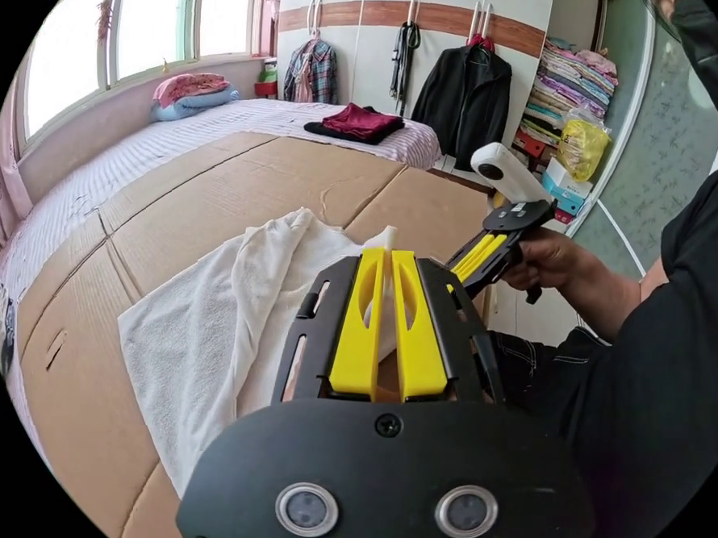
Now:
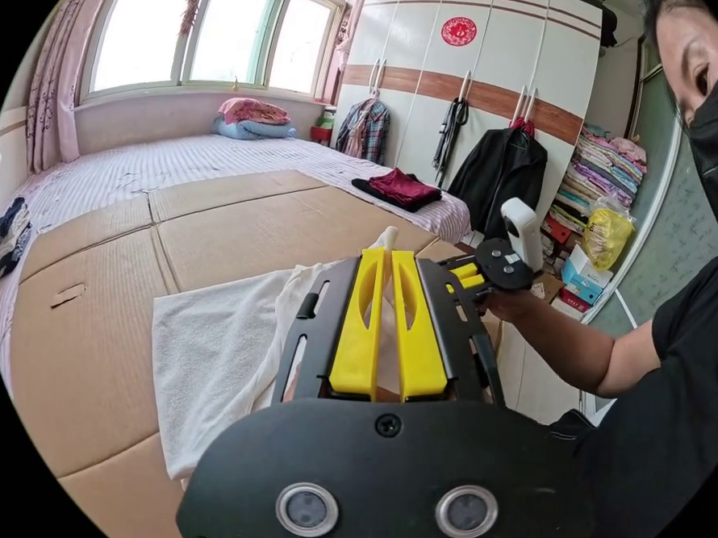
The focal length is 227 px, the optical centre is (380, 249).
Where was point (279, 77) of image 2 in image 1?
[209, 43]
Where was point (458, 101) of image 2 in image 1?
[407, 25]
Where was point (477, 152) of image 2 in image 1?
[436, 74]
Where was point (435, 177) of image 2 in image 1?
[394, 106]
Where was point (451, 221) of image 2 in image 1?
[418, 147]
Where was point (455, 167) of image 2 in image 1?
[414, 93]
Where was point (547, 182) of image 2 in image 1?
[514, 97]
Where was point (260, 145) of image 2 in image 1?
[202, 117]
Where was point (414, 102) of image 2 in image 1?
[359, 33]
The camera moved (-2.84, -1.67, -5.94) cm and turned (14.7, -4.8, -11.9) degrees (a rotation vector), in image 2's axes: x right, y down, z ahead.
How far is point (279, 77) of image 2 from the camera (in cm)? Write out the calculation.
In image 1: (209, 43)
Lens distortion: too large to triangulate
Depth by eye ≈ 241.8 cm
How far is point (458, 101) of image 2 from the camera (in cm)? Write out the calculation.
In image 1: (407, 25)
Lens distortion: too large to triangulate
Depth by eye ≈ 192.2 cm
